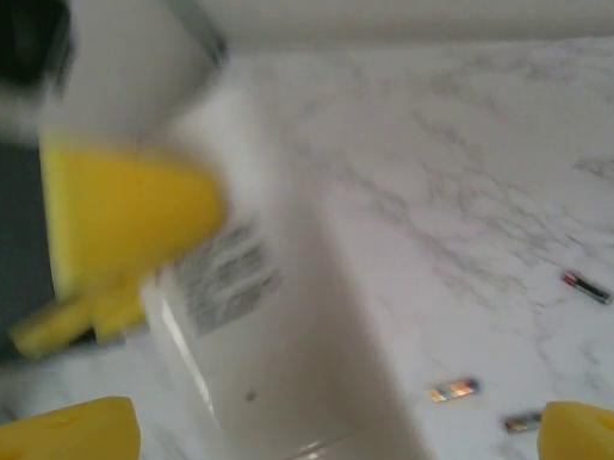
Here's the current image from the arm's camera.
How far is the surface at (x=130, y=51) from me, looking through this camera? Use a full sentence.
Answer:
The surface at (x=130, y=51) sits 0.729 m from the camera.
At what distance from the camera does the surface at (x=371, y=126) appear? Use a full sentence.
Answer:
The camera is separated from the surface at (x=371, y=126) by 0.582 m.
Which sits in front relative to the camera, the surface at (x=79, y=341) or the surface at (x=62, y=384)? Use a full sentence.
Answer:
Comparing the surface at (x=79, y=341) with the surface at (x=62, y=384), the nearer to the camera is the surface at (x=79, y=341).
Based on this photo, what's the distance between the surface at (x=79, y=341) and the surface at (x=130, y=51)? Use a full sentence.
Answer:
The surface at (x=79, y=341) and the surface at (x=130, y=51) are 0.695 m apart.
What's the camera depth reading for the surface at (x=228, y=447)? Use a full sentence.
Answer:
The picture puts the surface at (x=228, y=447) at a depth of 0.112 m.
